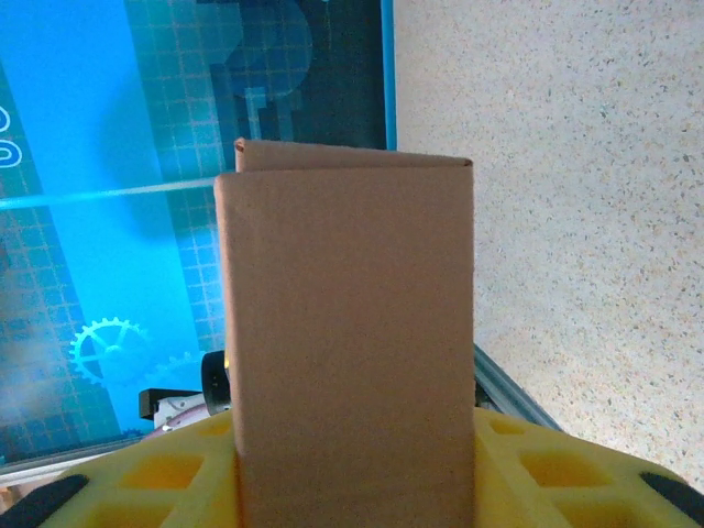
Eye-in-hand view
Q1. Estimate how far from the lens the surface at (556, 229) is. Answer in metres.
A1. 0.375 metres

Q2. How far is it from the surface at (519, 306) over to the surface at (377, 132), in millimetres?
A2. 495 millimetres

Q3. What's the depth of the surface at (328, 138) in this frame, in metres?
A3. 0.801 metres

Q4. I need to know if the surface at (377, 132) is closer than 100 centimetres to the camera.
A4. Yep

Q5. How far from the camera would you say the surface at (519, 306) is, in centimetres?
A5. 44.7 centimetres

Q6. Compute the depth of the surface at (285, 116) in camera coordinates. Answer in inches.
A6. 30.4 inches

